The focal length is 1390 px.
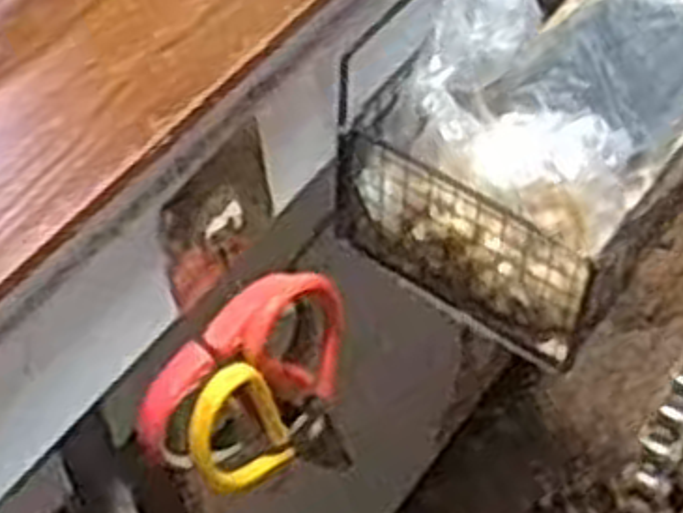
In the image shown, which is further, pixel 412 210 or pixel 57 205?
pixel 412 210

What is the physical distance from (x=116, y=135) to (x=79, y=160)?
0.052ft

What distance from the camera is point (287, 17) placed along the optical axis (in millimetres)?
537

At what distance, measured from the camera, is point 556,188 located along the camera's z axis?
62.9 centimetres

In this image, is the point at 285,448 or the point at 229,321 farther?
the point at 285,448

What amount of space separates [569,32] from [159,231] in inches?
10.80

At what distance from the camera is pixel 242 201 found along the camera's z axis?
588 millimetres

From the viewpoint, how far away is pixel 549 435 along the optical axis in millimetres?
1506

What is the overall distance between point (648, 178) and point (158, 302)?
0.765ft

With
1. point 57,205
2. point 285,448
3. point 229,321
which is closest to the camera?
point 57,205

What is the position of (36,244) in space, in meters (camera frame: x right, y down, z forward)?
(-0.101, -0.004, 0.477)

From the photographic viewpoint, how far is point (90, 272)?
53.6 centimetres

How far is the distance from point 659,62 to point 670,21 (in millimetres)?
44

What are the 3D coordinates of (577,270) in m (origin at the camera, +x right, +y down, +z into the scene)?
(0.103, 0.006, 0.602)

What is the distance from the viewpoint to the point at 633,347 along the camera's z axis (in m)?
1.620

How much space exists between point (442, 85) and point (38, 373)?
0.224 meters

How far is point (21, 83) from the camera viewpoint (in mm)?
543

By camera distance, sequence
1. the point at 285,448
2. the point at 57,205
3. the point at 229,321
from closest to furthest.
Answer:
the point at 57,205
the point at 229,321
the point at 285,448

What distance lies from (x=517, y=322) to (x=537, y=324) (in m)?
0.011

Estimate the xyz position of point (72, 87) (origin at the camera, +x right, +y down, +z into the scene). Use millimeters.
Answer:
(-101, -64, 532)

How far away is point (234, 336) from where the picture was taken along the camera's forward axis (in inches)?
23.72

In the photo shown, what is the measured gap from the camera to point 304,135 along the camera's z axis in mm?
618
